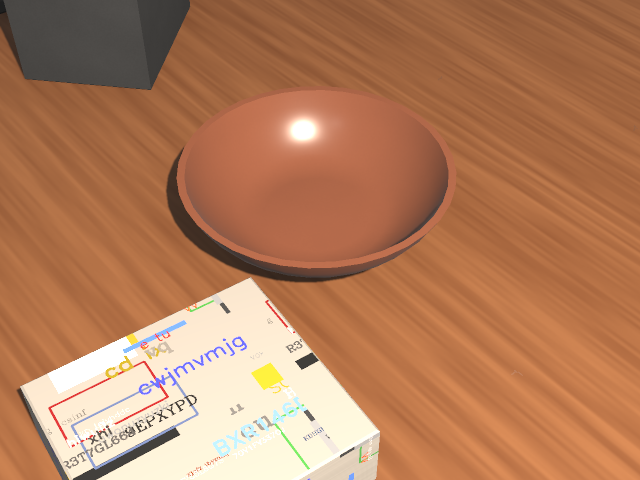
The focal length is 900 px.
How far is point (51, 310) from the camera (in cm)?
34.0
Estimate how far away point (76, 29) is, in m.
0.42
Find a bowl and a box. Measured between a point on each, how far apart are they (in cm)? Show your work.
Bowl: at (316, 180), depth ~ 38.7 cm
Box: at (204, 402), depth ~ 27.6 cm
Gap in the image plane ~ 8.3 cm
Depth gap = 38.7 - 27.6 = 11.1 cm
Total distance = sqrt(gap in the image plane**2 + depth gap**2) = sqrt(8.3**2 + 11.1**2) = 13.9 cm
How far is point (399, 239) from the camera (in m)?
0.35
